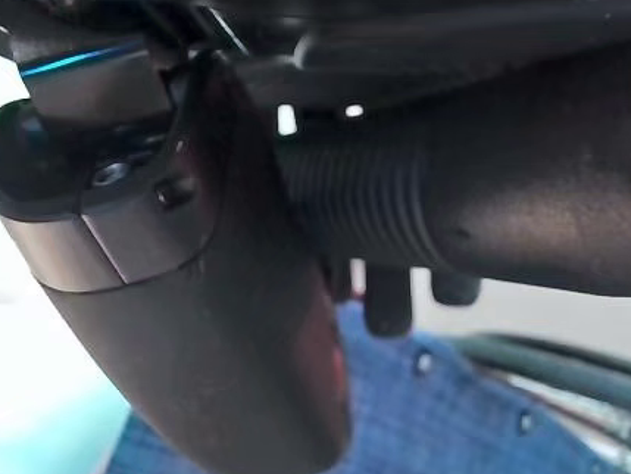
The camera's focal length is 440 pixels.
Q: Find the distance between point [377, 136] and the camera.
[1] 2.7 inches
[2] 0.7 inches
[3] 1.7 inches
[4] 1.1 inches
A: 1
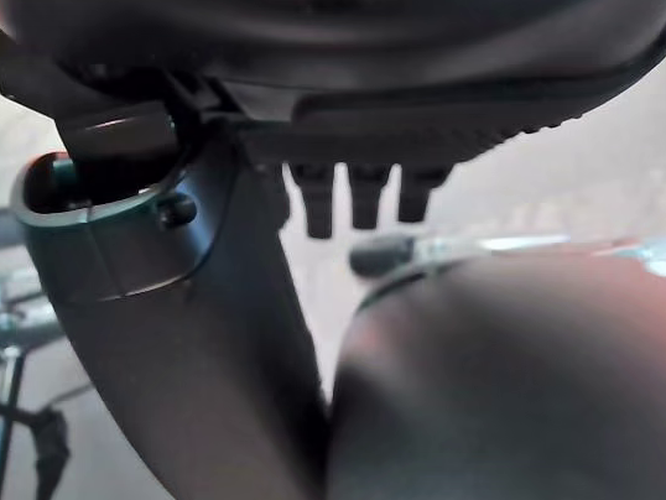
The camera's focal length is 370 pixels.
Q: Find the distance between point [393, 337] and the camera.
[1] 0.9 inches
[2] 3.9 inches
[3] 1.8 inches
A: 2
